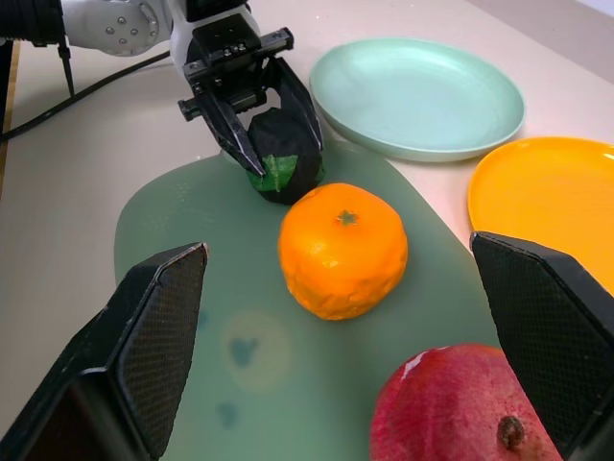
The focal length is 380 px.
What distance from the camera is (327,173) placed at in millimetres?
287

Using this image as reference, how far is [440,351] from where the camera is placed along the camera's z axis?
150mm

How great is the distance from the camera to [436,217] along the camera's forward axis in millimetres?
267

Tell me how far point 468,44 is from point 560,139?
0.677 ft

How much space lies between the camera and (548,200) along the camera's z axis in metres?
0.28

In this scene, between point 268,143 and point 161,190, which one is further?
point 161,190

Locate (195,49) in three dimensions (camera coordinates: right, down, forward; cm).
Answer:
(-6.7, -11.3, 23.7)

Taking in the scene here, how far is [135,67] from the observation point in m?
0.37

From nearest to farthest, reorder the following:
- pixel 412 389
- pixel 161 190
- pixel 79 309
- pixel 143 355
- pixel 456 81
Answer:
pixel 143 355, pixel 412 389, pixel 79 309, pixel 161 190, pixel 456 81

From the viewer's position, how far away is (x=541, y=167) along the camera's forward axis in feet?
0.99

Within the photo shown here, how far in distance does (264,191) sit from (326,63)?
0.21m

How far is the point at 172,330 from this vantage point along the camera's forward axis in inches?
2.93

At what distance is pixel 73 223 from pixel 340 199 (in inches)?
7.03

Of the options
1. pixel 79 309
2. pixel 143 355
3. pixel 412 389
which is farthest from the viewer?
pixel 79 309

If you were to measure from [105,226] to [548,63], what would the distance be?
0.49 metres

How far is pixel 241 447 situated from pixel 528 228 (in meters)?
0.23

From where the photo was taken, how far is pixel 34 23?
0.26m

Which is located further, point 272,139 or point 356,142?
point 356,142

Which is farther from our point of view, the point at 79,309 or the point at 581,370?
the point at 79,309

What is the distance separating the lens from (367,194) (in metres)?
0.20

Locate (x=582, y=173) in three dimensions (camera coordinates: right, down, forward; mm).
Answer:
(226, -46, 302)

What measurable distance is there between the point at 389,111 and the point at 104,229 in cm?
25.8

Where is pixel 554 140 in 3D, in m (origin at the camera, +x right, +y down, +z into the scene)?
(0.211, -0.075, 0.314)
